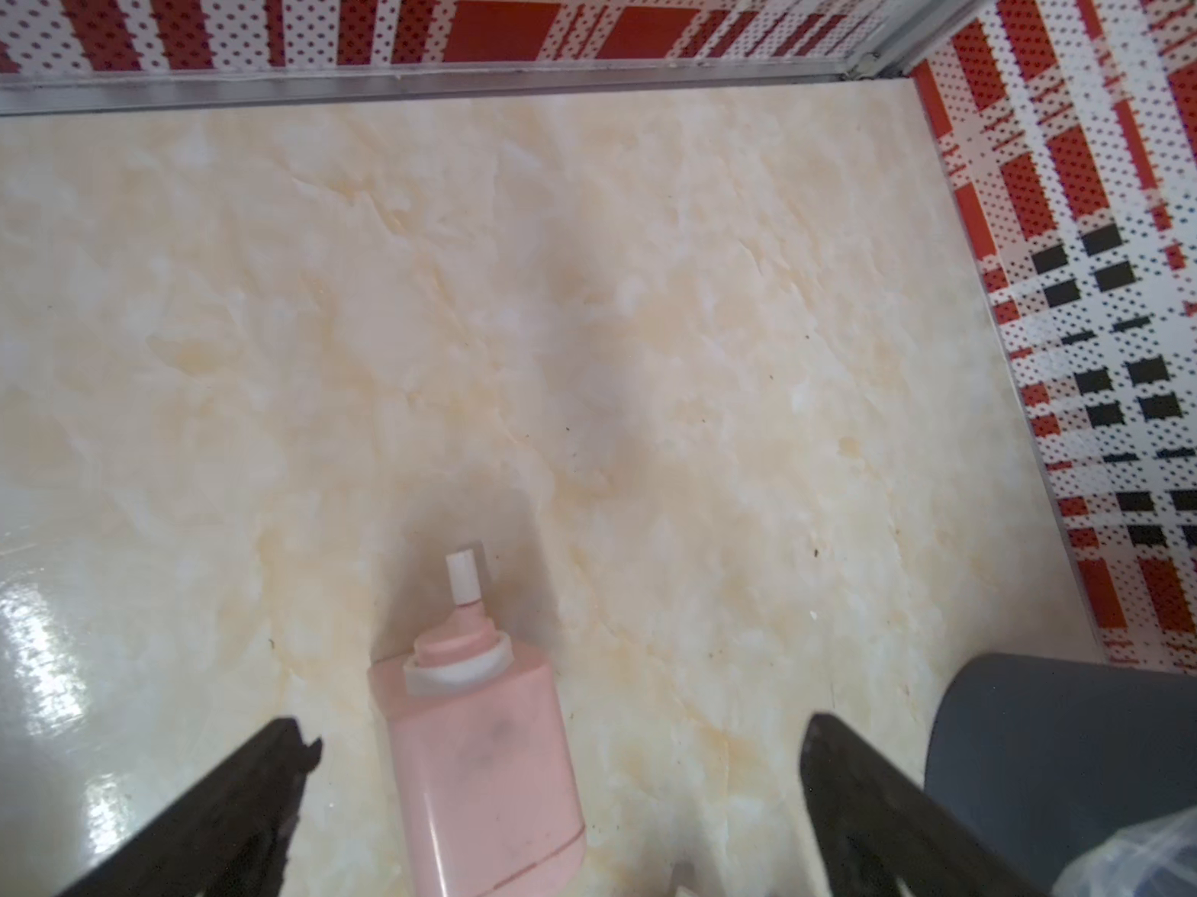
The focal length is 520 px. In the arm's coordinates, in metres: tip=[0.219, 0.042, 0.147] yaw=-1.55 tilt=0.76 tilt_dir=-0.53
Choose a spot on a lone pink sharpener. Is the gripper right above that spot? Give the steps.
Lone pink sharpener: pixel (483, 776)
Spot straight below the gripper: (449, 665)
Gap right in the image ≈ 0.008 m
Gap up in the image ≈ -0.028 m
Image right, in the arm's axes = (cos(yaw), sin(yaw)) = (cos(-1.55), sin(-1.55)) = (0.021, -1.000)
Image up, in the arm's axes = (-sin(yaw), cos(yaw)) = (1.000, 0.021)
Move = gap right × image right + gap up × image up = 0.008 × (0.021, -1.000) + (-0.028) × (1.000, 0.021) = (-0.028, -0.009) m
New position = tip + move = (0.219, 0.042) + (-0.028, -0.009) = (0.191, 0.033) m
Length of the move = √((-0.028)² + (-0.009)²) = 0.029 m
Lined up (within 0.02 m)? 0.029 ≥ 0.02, so no
